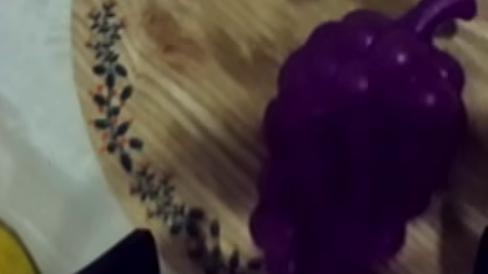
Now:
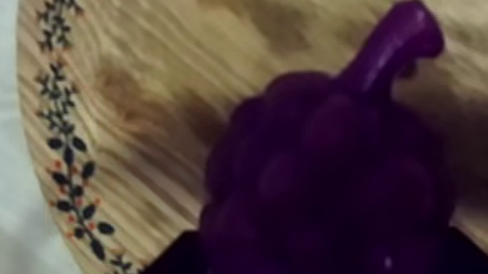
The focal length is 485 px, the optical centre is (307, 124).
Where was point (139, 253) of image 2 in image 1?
[161, 165]
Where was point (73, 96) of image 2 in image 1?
[120, 30]
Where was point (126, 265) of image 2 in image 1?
[150, 176]
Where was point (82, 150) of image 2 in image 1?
[124, 75]
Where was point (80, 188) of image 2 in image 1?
[117, 108]
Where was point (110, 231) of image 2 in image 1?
[139, 145]
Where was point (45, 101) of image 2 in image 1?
[95, 34]
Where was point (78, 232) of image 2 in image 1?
[110, 147]
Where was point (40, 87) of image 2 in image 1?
[91, 23]
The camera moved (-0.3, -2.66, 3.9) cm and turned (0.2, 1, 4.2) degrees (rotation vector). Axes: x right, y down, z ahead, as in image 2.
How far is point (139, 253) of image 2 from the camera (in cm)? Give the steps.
Match in image 1: (161, 165)
Lens distortion: too large to triangulate
Depth ≈ 18.4 cm
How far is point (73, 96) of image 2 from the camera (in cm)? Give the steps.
Match in image 1: (120, 30)
Lens distortion: too large to triangulate
Depth ≈ 18.2 cm
